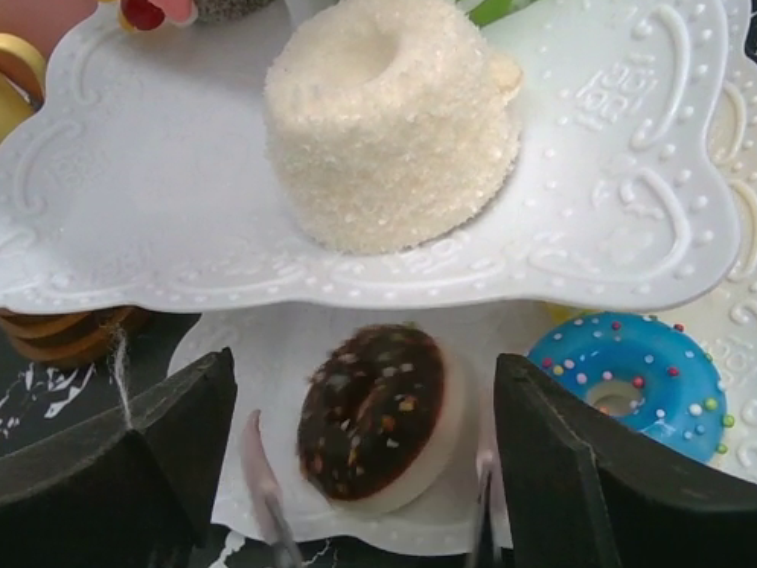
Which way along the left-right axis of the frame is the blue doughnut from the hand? Right
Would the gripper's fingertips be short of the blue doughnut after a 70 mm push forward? Nope
